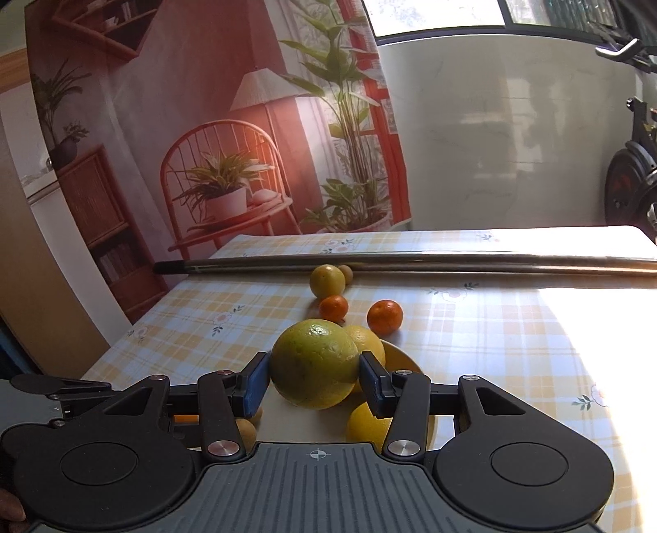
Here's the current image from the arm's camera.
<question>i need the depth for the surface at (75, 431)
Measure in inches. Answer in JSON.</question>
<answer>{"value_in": 2.0}</answer>
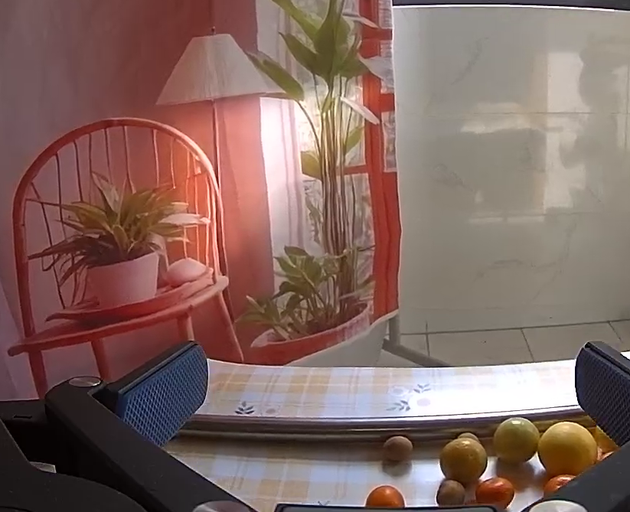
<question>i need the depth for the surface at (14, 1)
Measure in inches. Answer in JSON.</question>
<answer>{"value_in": 29.6}</answer>
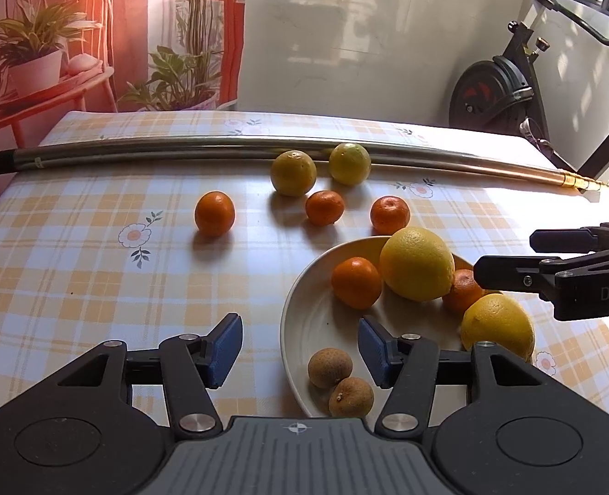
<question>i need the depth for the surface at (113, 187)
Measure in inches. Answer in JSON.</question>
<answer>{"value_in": 12.7}</answer>
